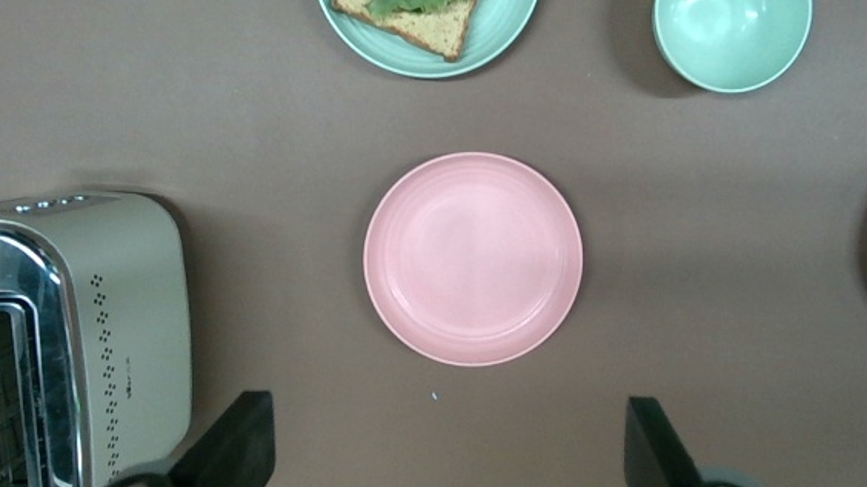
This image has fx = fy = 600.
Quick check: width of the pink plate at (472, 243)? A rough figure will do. Approximately 8 inches.
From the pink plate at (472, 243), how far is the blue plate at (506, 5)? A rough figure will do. Approximately 9 inches.
